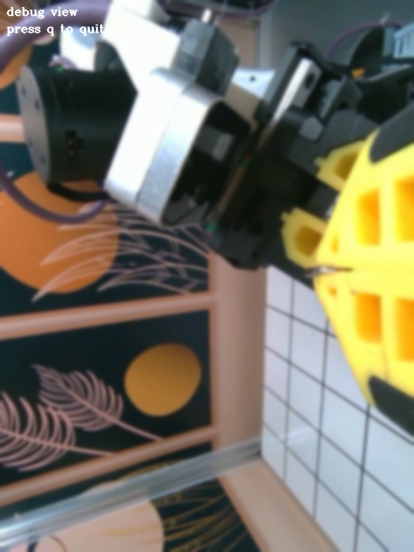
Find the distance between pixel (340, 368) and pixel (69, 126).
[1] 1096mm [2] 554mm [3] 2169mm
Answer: 2
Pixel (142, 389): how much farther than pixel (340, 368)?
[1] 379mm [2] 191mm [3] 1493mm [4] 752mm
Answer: 2
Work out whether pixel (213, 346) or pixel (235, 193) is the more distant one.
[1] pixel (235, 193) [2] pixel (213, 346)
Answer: 2
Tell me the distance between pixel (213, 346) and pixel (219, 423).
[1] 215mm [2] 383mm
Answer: 1
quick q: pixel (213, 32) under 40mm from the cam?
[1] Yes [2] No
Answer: 2
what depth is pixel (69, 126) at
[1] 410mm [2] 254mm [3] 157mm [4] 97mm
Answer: 3
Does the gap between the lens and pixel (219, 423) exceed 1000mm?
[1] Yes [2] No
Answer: 2
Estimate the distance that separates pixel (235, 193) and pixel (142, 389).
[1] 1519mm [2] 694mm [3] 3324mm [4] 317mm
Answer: 2
